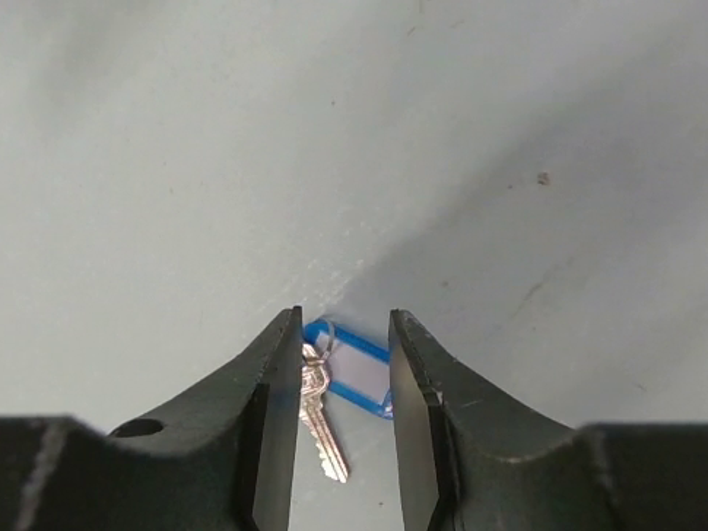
Operator: what's the real distance point column 413, row 458 to the blue-tagged key @ column 318, row 413
Tell me briefly.
Robot: The distance is about 11.4 centimeters.
Operator: If I'm looking through this camera, how far away is point column 584, row 272? Tell me briefly.
Robot: Approximately 19.2 centimeters.
Operator: what is distance of point column 466, row 79 to the camera
Tell me briefly.
Robot: About 19.5 centimeters.
Operator: Which sits closer to the camera, point column 301, row 111 or point column 413, row 458, in this frame? Tell me briefly.
Robot: Going with point column 413, row 458.
Operator: I want to know how far point column 584, row 272 is from point column 466, row 79. Tell me briefly.
Robot: Estimated: 7.7 centimeters.
